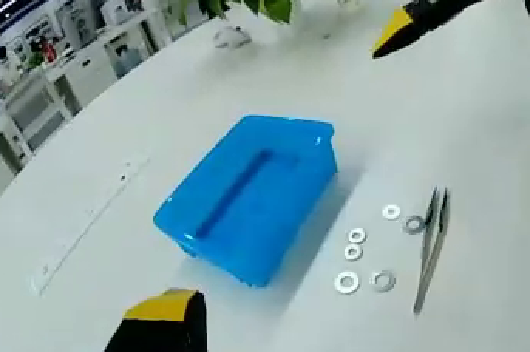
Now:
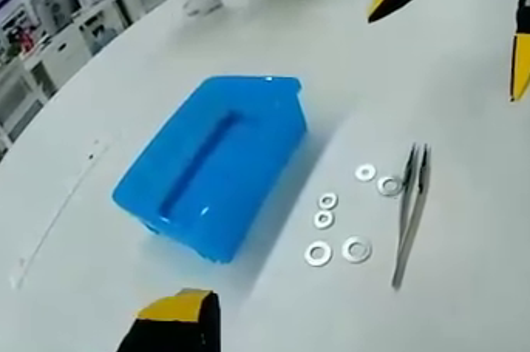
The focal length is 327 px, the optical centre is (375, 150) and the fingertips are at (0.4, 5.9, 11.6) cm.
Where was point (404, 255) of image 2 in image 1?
[424, 285]
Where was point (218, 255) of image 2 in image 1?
[254, 280]
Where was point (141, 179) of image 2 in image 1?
[180, 206]
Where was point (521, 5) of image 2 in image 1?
out of view
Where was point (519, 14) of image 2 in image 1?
out of view
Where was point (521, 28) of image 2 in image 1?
out of view
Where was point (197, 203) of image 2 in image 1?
[233, 230]
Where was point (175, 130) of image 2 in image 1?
[214, 163]
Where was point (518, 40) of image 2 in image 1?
out of view
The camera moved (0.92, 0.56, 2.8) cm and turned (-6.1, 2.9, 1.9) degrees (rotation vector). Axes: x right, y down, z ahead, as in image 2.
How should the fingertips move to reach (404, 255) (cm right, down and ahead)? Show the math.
In image 1: (424, 285)
Lens distortion: too large to triangulate
Depth by eye ≈ 20.9 cm
Right of the camera ≈ 1.9 cm
Down from the camera ≈ 7.0 cm
From the fingertips = (right, down, depth) - fingertips = (1.9, 7.0, 20.9) - (0.4, 5.9, 11.6) = (1.5, 1.1, 9.3) cm
Between the fingers? no
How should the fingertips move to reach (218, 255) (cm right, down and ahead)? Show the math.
In image 1: (254, 280)
Lens distortion: too large to triangulate
Depth by eye ≈ 20.5 cm
Right of the camera ≈ -11.2 cm
Down from the camera ≈ 7.5 cm
From the fingertips = (right, down, depth) - fingertips = (-11.2, 7.5, 20.5) - (0.4, 5.9, 11.6) = (-11.6, 1.6, 8.9) cm
Between the fingers? no
